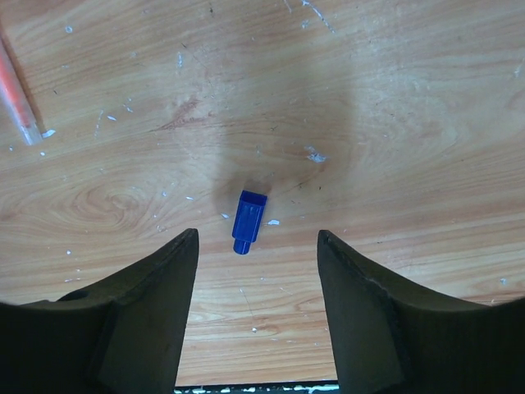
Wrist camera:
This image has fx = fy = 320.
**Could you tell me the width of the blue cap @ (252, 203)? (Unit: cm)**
1.2 centimeters

